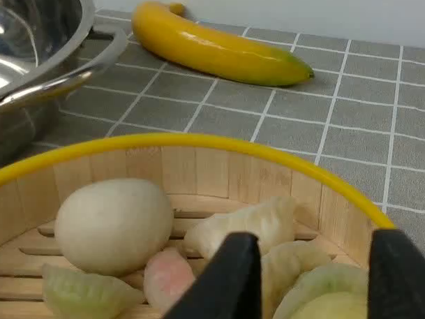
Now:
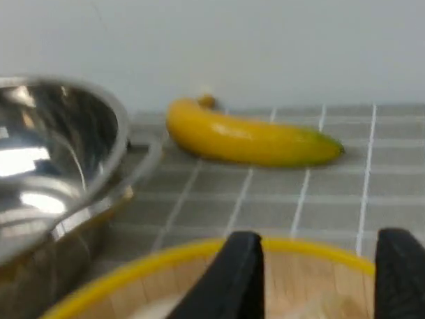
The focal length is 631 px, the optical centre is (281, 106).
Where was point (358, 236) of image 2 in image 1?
[317, 154]
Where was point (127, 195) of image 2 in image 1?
[82, 75]
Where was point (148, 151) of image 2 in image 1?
[113, 39]
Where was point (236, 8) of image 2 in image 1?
out of view
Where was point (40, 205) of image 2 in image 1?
out of view
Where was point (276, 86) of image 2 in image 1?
[251, 5]
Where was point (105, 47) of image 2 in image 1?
out of view
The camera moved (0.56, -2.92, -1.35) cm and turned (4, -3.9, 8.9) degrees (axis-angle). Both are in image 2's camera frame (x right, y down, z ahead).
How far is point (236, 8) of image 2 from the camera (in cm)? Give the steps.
Match in image 1: out of view, so can't triangulate
Depth: about 54.0 cm
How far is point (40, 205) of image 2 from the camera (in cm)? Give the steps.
Match in image 1: out of view, so can't triangulate
Depth: about 45.3 cm
